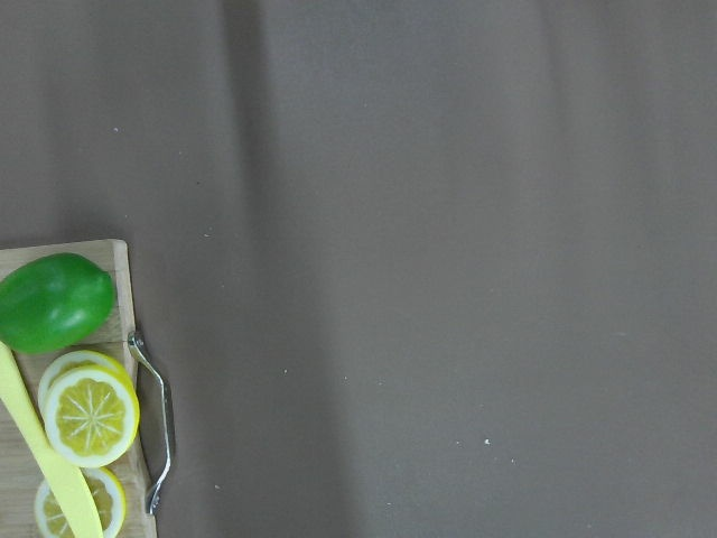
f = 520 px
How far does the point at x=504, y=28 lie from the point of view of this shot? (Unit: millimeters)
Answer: The camera is 324 mm from the point at x=504, y=28.
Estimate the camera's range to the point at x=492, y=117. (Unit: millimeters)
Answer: Around 325 mm.
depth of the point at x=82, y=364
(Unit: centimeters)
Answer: Maybe 31.3 cm.
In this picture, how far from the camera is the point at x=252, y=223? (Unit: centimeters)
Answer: 33.3 cm.
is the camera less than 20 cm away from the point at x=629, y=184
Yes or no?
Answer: no
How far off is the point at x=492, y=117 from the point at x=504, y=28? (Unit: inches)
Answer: Estimated: 2.2 in.
